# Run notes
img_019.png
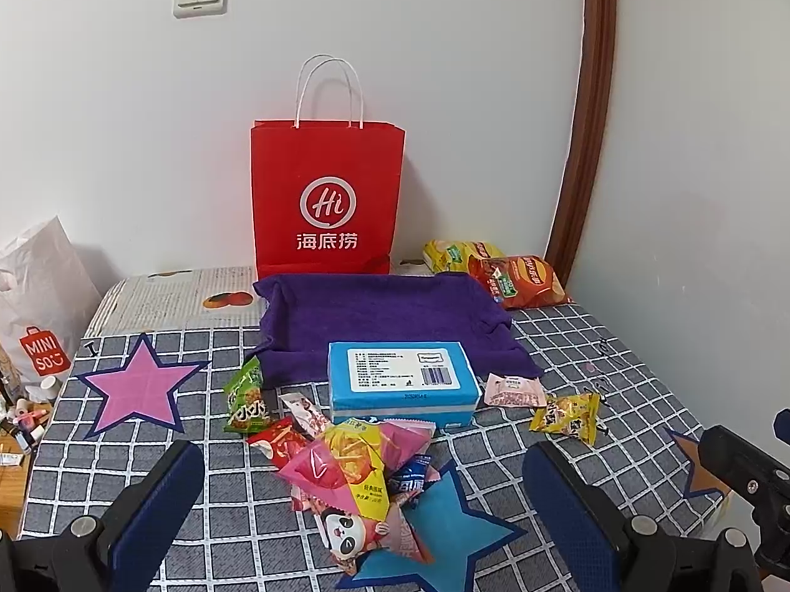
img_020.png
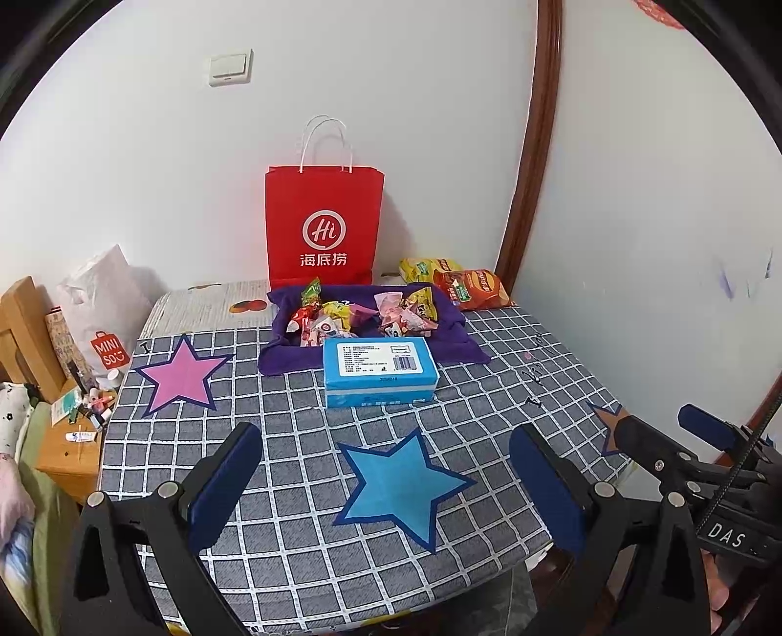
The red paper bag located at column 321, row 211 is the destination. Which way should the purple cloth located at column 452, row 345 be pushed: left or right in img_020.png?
Left.
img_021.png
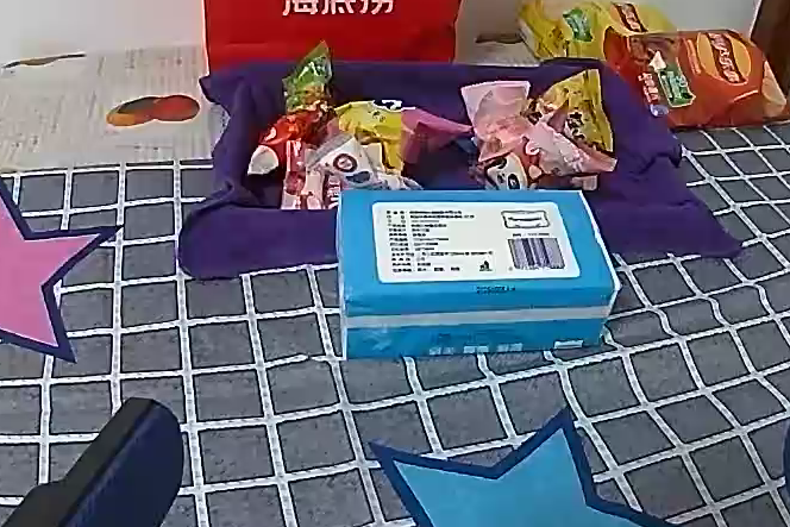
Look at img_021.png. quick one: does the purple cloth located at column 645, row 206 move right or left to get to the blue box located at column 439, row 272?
Left.
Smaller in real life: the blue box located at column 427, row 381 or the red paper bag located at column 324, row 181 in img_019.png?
The blue box.
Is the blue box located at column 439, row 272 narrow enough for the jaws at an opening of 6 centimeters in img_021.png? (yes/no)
No.
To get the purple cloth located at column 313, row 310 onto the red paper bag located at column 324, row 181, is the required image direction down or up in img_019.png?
Up.
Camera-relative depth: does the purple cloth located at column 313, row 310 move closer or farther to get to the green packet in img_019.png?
Closer.
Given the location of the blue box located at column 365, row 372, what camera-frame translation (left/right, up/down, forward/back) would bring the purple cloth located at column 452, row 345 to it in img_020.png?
Left: 14.1 centimeters; down: 3.3 centimeters; back: 10.8 centimeters.
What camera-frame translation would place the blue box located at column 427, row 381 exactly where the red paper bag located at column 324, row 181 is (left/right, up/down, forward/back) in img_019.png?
Left: 12.5 centimeters; up: 27.3 centimeters; forward: 13.6 centimeters.
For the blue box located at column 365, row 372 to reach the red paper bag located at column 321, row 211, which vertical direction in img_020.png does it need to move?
Up.
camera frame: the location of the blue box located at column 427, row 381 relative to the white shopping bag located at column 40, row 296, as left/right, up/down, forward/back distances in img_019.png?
Right: 59.8 centimeters; down: 11.1 centimeters; back: 6.6 centimeters.
